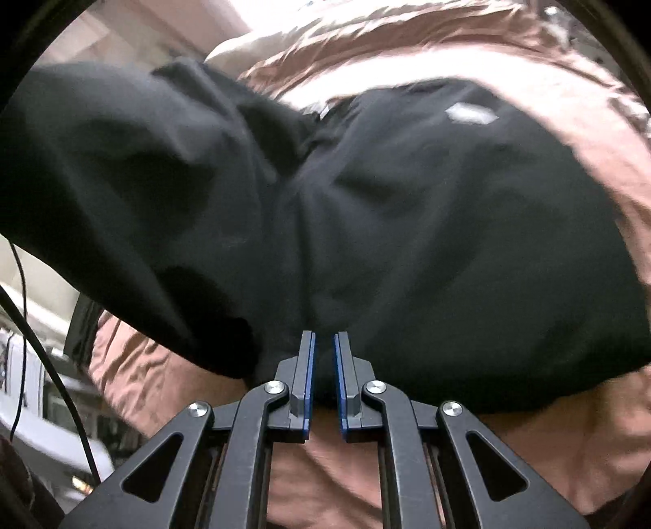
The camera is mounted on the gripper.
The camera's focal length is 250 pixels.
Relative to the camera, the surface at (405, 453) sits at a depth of 4.6 cm.
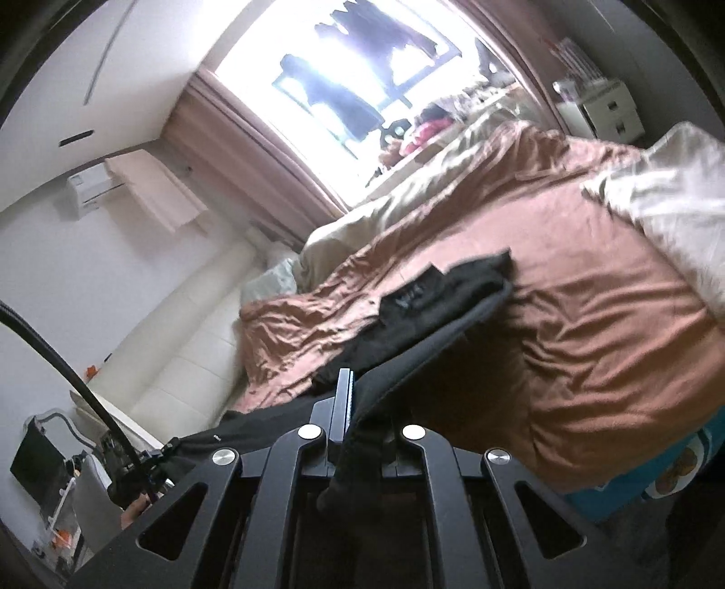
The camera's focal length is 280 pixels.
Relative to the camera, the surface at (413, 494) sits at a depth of 7.4 cm.
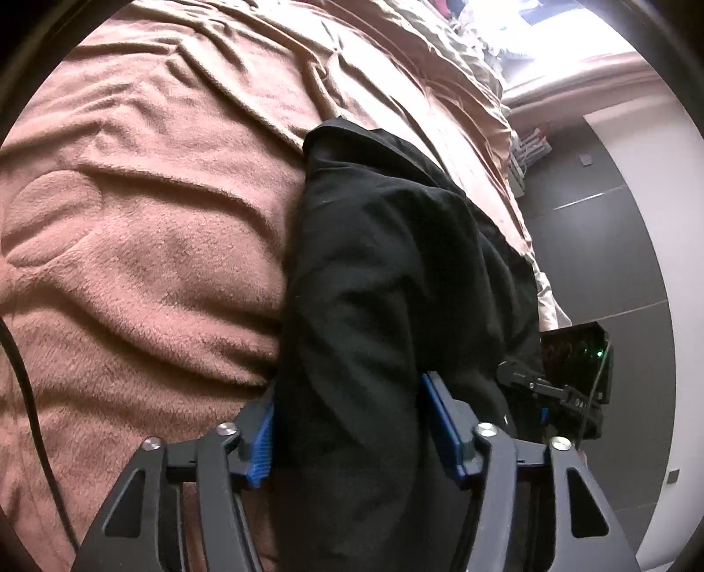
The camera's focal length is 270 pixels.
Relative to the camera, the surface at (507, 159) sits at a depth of 61.5 cm.
